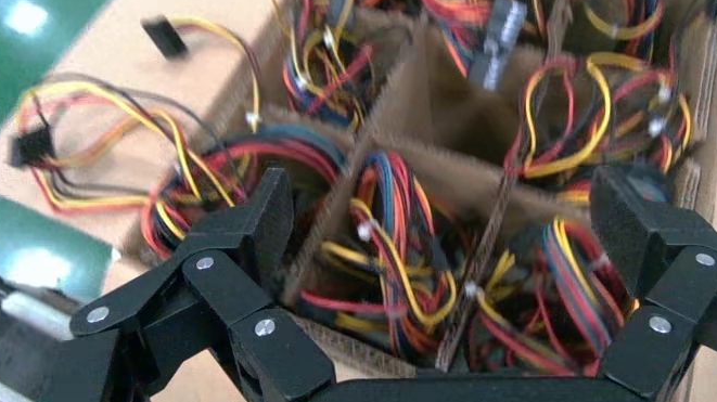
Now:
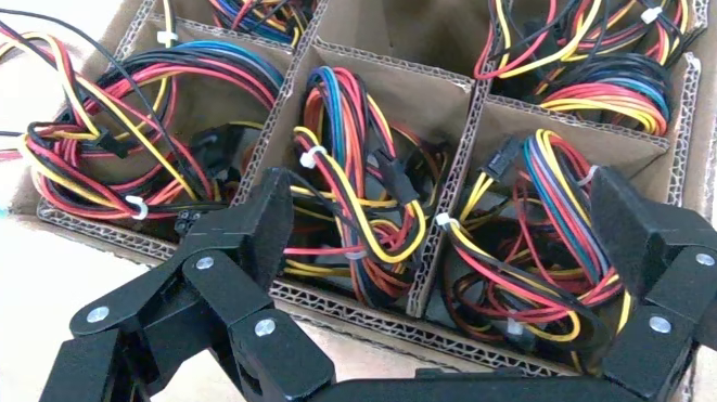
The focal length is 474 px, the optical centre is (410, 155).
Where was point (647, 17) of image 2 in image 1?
[653, 130]
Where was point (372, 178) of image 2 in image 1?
[413, 248]
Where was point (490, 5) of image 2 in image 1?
[521, 111]
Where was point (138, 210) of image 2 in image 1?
hidden
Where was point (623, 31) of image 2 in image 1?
[631, 141]
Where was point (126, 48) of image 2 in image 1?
[221, 126]
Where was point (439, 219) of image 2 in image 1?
[468, 287]
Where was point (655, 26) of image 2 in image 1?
[660, 140]
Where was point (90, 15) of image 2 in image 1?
[197, 98]
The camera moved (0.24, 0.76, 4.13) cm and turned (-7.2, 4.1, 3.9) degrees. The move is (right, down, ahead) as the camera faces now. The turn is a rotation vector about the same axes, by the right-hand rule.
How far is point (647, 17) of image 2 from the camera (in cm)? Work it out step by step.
In image 1: (653, 130)
Lens distortion: small
Without the rotation = (653, 130) rotated by (7.2, -4.1, -3.9) degrees = (611, 56)
Disparity in y = 56 − 17 = 39 px
Pixels from centre = 56 − 155 = -99 px
Depth = (focal length × move down − pixels from centre × move ahead) / disparity = (474 × 0.76 − (-99) × 4.13) / 39 = (360.24 − (-408.87)) / 39 = 769.11 / 39 = 19.7 cm
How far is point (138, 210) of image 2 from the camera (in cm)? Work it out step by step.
In image 1: hidden, so can't triangulate
Depth ≈ 17.3 cm
